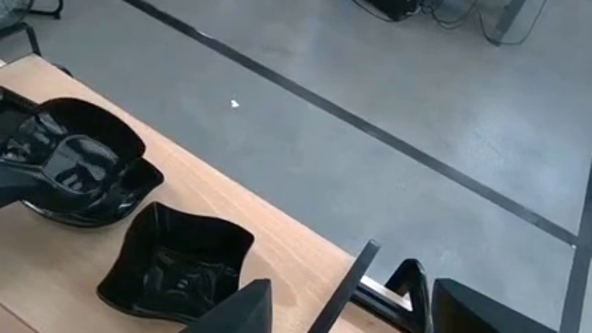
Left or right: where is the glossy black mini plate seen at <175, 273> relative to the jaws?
left
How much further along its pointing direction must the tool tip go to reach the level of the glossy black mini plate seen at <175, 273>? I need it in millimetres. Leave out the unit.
209
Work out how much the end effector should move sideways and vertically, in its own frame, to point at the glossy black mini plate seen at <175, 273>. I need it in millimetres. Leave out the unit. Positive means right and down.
[-119, 103]
